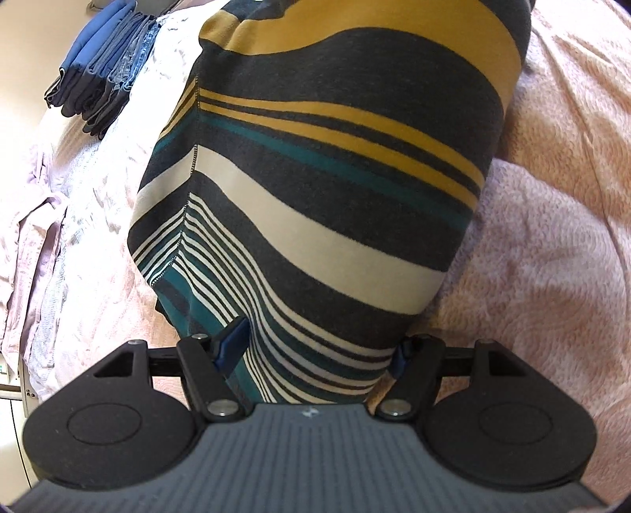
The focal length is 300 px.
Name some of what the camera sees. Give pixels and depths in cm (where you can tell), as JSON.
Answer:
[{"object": "pink bedspread", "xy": [552, 257], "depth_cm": 9.8}, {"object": "striped sweater", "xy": [316, 190]}]

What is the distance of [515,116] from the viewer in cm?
11.3

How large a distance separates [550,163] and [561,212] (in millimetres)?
25

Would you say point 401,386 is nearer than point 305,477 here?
No

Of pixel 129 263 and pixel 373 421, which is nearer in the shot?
pixel 373 421

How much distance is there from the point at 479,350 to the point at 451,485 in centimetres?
5.2

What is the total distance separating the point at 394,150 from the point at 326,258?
0.133 feet

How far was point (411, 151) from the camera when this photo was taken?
83mm

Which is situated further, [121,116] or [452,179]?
[121,116]

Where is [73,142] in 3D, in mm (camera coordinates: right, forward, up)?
(-738, 654, 358)

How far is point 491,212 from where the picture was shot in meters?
0.12

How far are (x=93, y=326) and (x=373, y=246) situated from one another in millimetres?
485

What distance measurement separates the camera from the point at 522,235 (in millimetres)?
108

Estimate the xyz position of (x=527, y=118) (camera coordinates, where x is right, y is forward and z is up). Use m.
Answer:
(0.111, 0.109, 0.070)

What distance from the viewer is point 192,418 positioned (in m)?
0.05

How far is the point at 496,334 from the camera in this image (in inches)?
4.27

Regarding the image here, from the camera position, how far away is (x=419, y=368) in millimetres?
73

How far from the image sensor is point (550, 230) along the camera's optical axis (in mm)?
100
